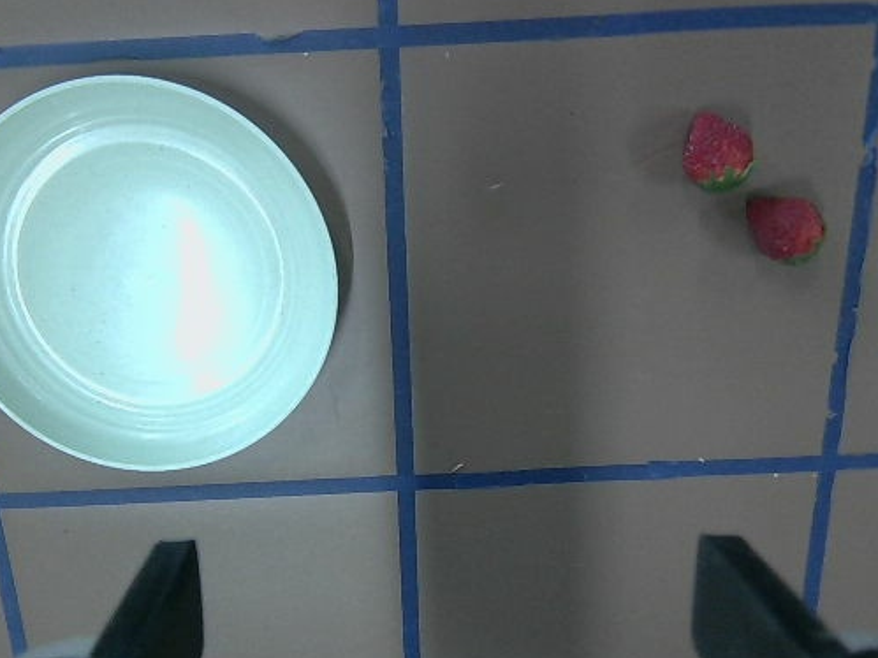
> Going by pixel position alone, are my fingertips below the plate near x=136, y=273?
Yes.
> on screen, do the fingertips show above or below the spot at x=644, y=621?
In the image, the fingertips are above the spot at x=644, y=621.
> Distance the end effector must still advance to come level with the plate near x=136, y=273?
27.3 cm more.
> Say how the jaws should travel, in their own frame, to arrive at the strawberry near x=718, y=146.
It's 13.9 cm right, 8.7 cm up and 25.3 cm forward.
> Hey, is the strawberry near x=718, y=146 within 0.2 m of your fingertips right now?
No.
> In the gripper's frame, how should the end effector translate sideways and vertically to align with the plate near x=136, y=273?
The alignment correction needed for the plate near x=136, y=273 in the end effector's frame is 14.7 cm left and 2.4 cm up.
